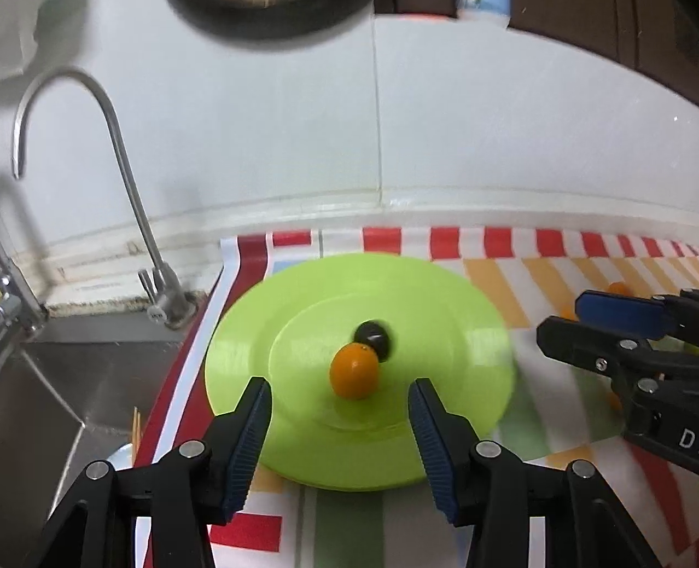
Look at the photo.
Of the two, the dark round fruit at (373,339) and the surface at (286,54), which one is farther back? the surface at (286,54)
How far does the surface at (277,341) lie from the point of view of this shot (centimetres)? ~25 centimetres
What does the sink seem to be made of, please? The sink seems to be made of stainless steel.
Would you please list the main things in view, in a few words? Green plate, orange and dark round fruits, striped cloth, sink, faucet, black grippers
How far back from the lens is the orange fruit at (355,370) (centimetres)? ~20 centimetres
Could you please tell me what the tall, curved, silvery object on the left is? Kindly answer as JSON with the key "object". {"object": "faucet"}
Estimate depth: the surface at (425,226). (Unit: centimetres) ~36 centimetres
